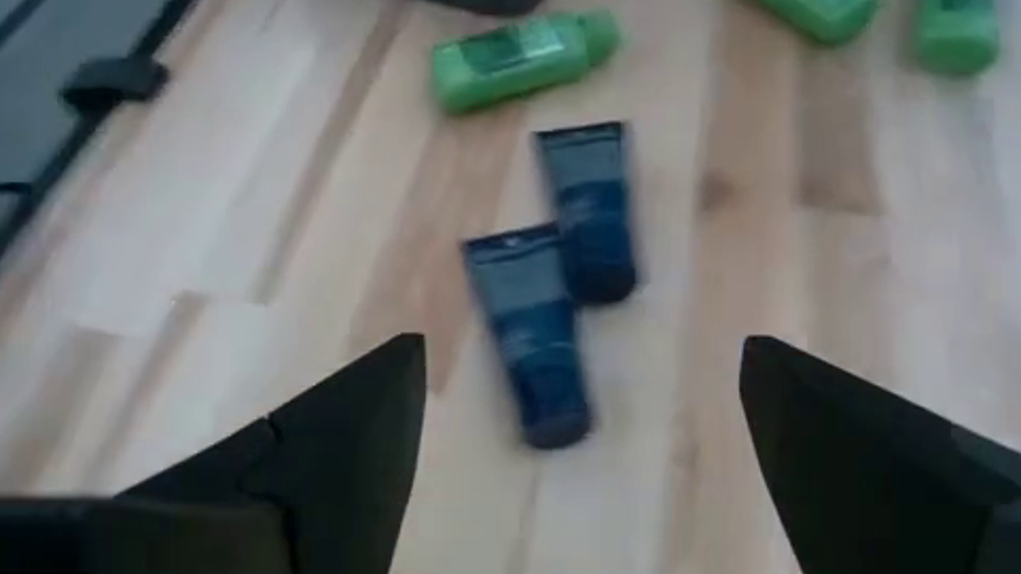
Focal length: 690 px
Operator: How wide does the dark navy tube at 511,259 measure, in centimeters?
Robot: 3.0 cm, roughly.
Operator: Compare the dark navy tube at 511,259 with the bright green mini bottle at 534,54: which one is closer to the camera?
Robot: The nearer one is the dark navy tube.
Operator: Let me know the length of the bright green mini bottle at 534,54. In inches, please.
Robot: Around 4.0 in long.
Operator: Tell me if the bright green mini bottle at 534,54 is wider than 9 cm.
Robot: no
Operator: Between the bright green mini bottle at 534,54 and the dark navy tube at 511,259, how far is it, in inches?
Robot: Best guess: 4.6 in.
